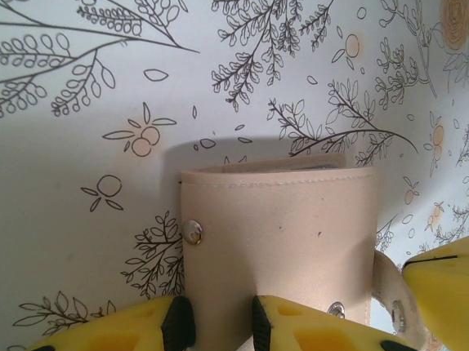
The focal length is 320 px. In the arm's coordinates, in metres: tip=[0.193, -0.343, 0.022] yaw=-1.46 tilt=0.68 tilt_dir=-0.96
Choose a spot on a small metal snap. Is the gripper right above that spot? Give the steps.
Small metal snap: at (192, 229)
Going straight down, the gripper lands at: (216, 309)
Error right in the picture ≈ -0.009 m
Error up in the picture ≈ 0.026 m
Picture right, in the arm's axes = (cos(yaw), sin(yaw)) = (cos(-1.46), sin(-1.46)) = (0.111, -0.994)
Picture up, in the arm's axes = (-sin(yaw), cos(yaw)) = (0.994, 0.111)
Move = error right × picture right + error up × picture up = -0.009 × (0.111, -0.994) + 0.026 × (0.994, 0.111) = (0.025, 0.012) m
Goal = tip + move = (0.193, -0.343) + (0.025, 0.012) = (0.218, -0.331) m
Length of the move = √(0.025² + 0.012²) = 0.028 m
Lined up (within 0.02 m)? 0.028 ≥ 0.02, so no
